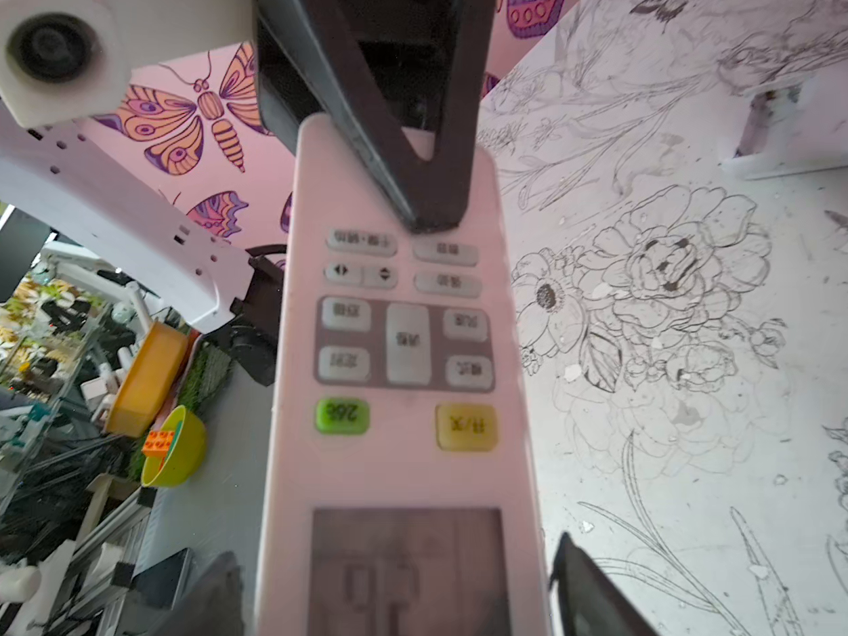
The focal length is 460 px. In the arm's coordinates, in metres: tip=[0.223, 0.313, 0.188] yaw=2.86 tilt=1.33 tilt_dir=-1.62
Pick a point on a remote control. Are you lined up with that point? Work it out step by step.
Remote control: at (405, 413)
Going straight down, the gripper lands at: (391, 577)
Error right in the image ≈ 0.019 m
Error up in the image ≈ 0.021 m
Image right, in the arm's axes = (cos(yaw), sin(yaw)) = (cos(2.86), sin(2.86)) = (-0.961, 0.278)
Image up, in the arm's axes = (-sin(yaw), cos(yaw)) = (-0.278, -0.961)
Move = error right × image right + error up × image up = 0.019 × (-0.961, 0.278) + 0.021 × (-0.278, -0.961) = (-0.024, -0.015) m
New position = tip + move = (0.223, 0.313) + (-0.024, -0.015) = (0.199, 0.298) m
Distance to move = √((-0.024)² + (-0.015)²) = 0.028 m
Lined up (within 0.02 m)? 0.028 ≥ 0.02, so no
